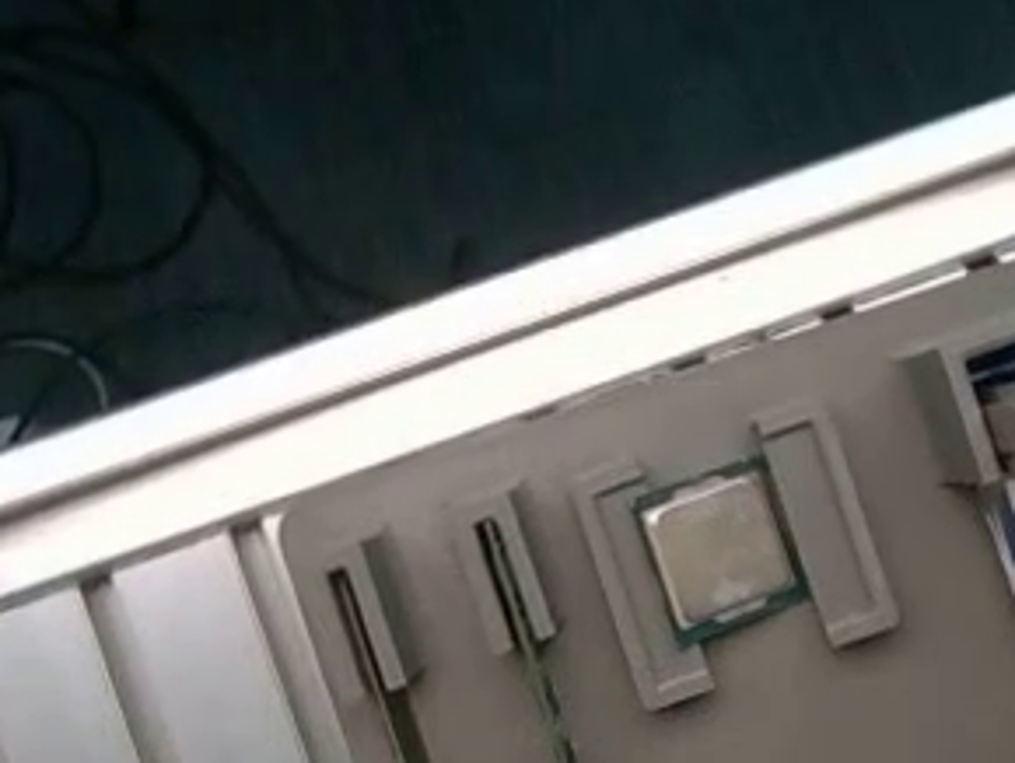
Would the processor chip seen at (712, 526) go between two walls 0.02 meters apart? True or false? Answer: False
